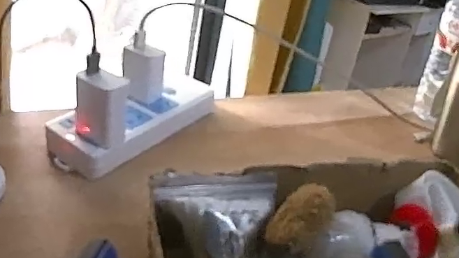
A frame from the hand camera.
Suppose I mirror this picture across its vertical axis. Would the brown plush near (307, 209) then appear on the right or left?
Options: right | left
left
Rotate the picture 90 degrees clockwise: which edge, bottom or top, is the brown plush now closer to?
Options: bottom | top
bottom
